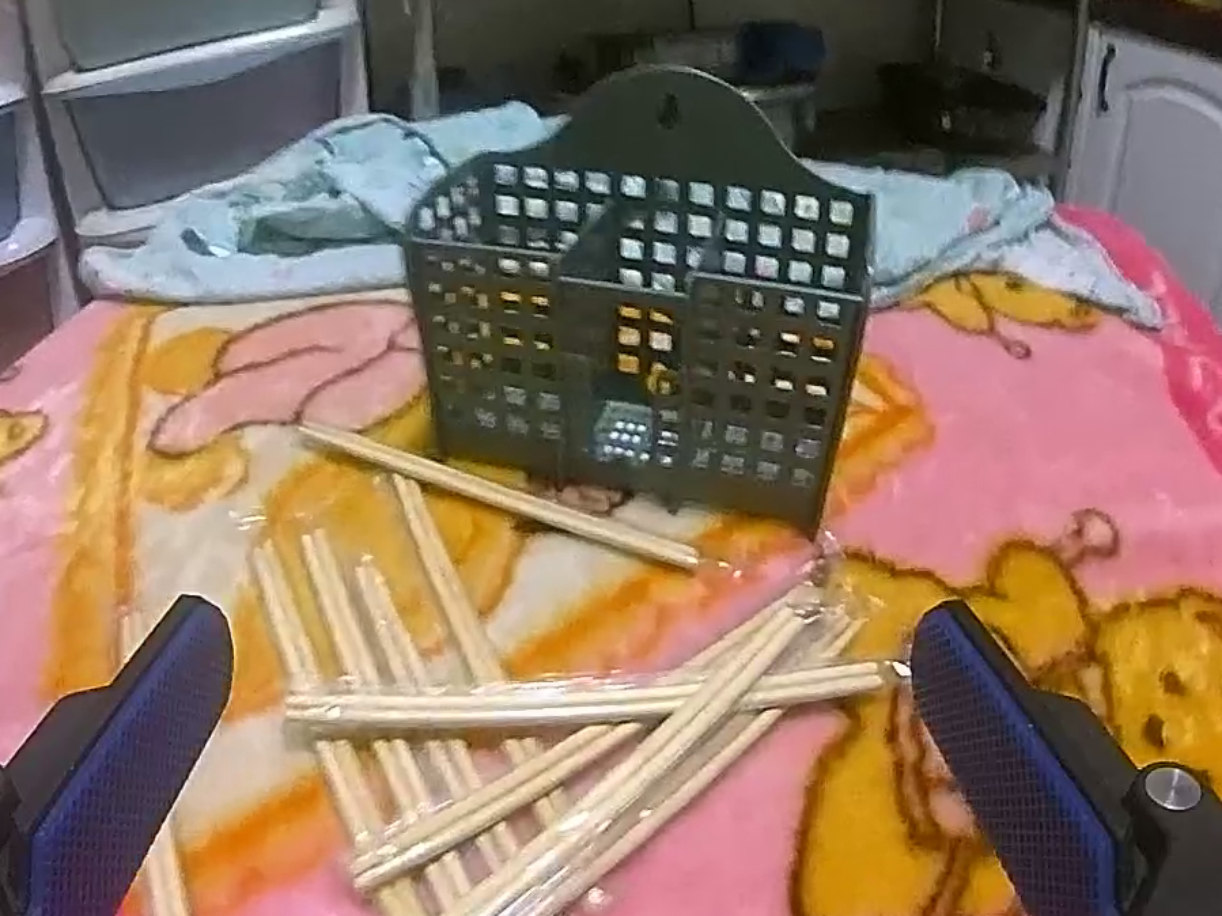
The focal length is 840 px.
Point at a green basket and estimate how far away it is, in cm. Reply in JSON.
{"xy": [650, 329], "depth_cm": 30.6}
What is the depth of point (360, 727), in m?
0.239
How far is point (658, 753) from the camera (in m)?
0.224
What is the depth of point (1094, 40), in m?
1.179
